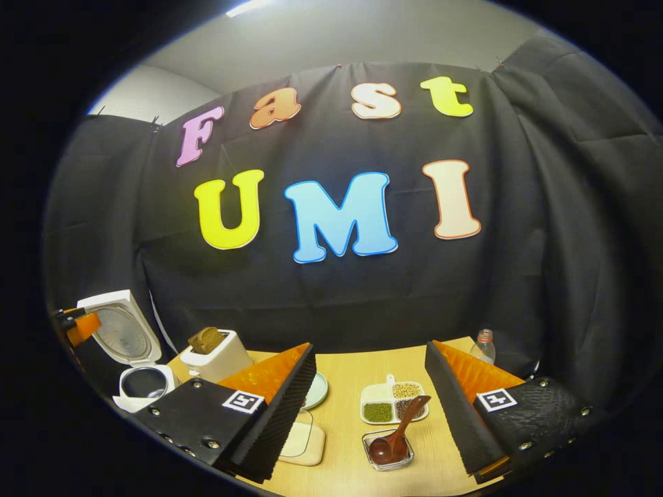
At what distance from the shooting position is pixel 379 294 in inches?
26.26

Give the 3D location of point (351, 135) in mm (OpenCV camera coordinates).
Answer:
(54, -443, 670)

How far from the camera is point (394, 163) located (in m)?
0.65

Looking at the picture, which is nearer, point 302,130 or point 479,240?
point 479,240

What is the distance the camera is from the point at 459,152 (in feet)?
1.98

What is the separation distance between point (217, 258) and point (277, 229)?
26.9 centimetres

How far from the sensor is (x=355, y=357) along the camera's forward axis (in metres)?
0.60

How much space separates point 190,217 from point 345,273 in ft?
2.14

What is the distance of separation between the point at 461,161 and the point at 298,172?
557 millimetres

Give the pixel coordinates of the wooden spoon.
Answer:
(399,431)

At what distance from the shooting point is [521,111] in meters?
0.48

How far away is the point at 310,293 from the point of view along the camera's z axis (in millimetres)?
705

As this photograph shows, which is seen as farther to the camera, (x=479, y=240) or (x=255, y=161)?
(x=255, y=161)

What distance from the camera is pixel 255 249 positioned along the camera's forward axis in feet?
2.37

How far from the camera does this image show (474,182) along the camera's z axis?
1.942 feet

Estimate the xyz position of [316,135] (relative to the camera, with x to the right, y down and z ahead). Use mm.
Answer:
(-69, -449, 686)

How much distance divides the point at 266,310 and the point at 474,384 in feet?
2.46
